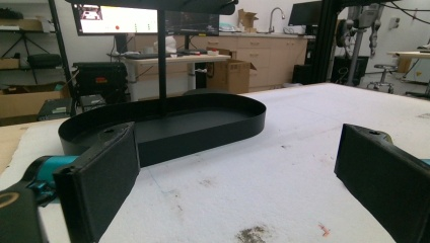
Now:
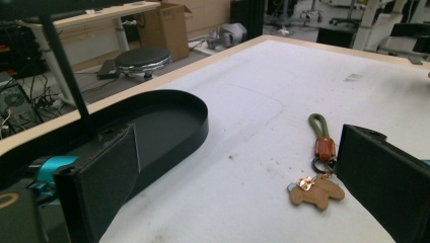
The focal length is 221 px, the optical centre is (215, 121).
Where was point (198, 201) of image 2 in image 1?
[247, 167]
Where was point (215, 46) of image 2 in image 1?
hidden
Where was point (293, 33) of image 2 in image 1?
hidden
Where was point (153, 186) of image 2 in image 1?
[207, 151]
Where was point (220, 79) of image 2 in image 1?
[279, 101]
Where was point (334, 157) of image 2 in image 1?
hidden
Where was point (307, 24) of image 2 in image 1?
hidden
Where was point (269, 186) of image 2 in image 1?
[321, 171]
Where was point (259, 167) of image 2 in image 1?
[311, 157]
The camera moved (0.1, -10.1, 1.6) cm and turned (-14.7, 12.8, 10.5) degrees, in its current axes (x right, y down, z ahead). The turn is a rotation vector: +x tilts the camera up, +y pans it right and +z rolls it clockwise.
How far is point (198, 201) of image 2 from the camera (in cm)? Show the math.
Match in image 1: (247, 167)
Lens distortion: small
With the camera's turn undone = (247, 167) rotated by (14.7, -12.8, -10.5) degrees = (200, 108)
Shift in y = 108 - 201 = -93 px
Pixels from centre = 108 - 121 = -13 px
Depth = (focal length · move down - pixels from centre · move ahead) / shift = (221 · (-10.1) - (-13) · 1.6) / (-93) = (-2232.1 - (-20.8)) / (-93) = -2211.3 / (-93) = 23.8 cm
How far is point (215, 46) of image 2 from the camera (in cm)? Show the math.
Match in image 1: hidden, so can't triangulate
Estimated depth ≈ 263.3 cm
